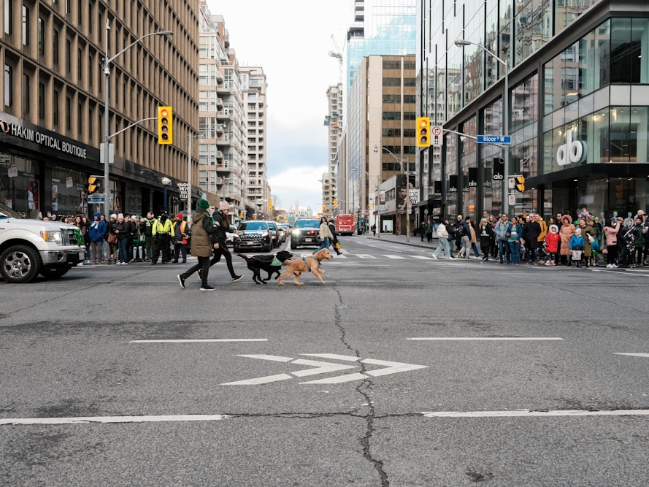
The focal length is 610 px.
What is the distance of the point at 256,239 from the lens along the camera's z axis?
100 ft

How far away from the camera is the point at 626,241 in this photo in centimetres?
2158

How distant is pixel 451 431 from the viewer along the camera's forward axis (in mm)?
4158

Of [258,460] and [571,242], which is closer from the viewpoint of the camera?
[258,460]

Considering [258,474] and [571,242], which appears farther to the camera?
[571,242]

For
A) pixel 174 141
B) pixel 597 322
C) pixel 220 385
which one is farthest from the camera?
pixel 174 141

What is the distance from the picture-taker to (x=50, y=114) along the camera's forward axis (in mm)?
30369

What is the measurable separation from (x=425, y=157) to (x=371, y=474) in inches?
2792

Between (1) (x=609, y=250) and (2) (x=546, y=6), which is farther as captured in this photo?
(2) (x=546, y=6)

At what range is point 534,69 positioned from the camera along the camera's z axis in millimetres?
36869

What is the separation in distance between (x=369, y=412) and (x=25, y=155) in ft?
91.5

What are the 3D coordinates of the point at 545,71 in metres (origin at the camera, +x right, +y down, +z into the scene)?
(12.78, -9.91, 35.37)

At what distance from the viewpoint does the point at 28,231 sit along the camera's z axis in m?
14.2

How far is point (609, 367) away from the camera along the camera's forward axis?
6.03 metres

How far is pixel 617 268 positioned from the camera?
69.4 feet

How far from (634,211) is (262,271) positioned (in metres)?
19.5

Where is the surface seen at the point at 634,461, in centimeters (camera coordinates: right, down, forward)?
(185, 130, 365)

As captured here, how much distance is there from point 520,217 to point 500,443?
1253 inches

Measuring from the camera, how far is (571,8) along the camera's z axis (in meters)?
31.9

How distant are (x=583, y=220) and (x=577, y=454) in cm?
1996

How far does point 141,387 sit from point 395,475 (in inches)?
107

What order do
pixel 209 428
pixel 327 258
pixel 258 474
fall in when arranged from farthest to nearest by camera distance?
pixel 327 258 > pixel 209 428 > pixel 258 474

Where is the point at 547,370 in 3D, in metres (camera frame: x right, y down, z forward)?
(2.16, 1.23, 5.92)
